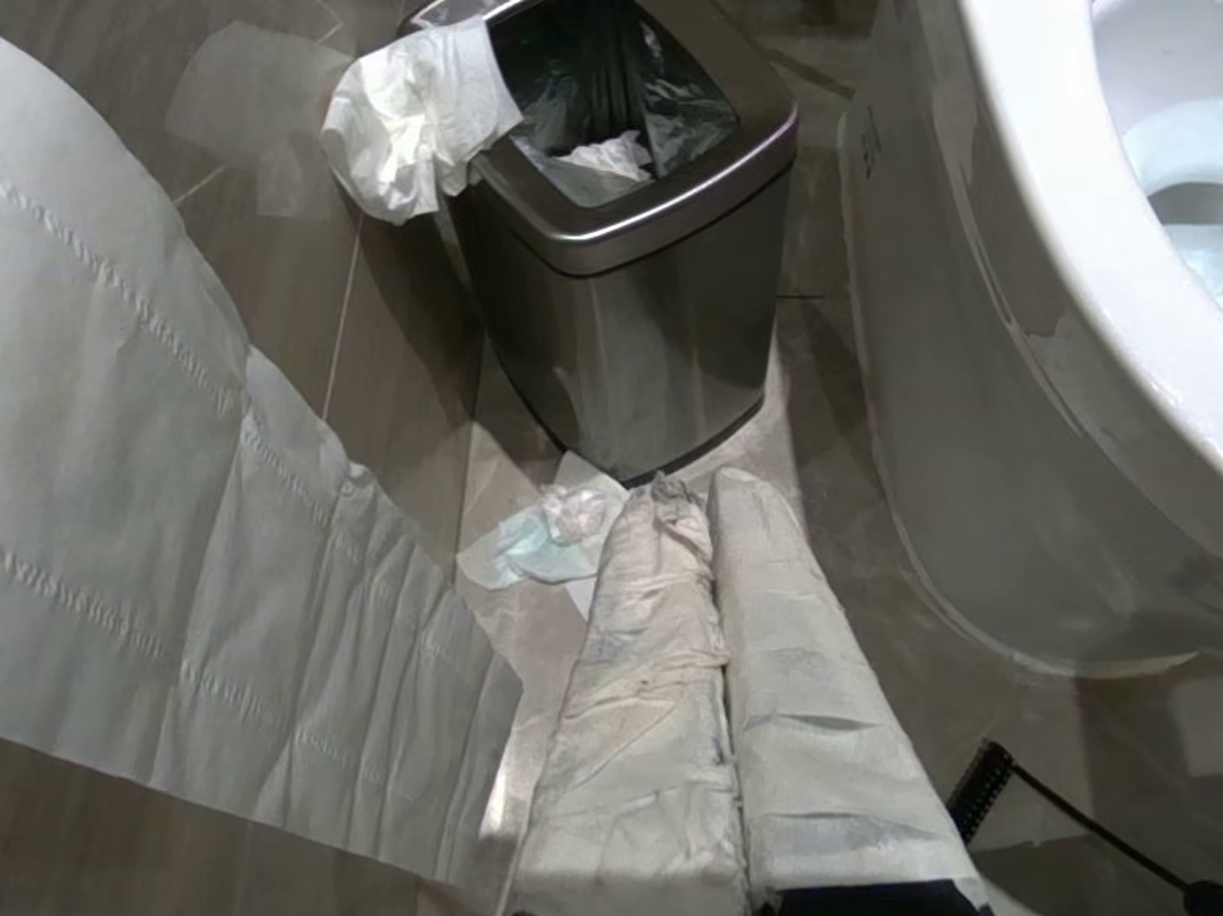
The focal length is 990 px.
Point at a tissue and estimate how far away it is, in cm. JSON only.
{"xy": [426, 108], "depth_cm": 57.2}
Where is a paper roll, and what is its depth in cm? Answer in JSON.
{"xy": [12, 520], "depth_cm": 14.7}
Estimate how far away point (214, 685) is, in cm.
20.8
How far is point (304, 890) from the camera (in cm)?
49.8
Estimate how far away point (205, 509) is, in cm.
20.0
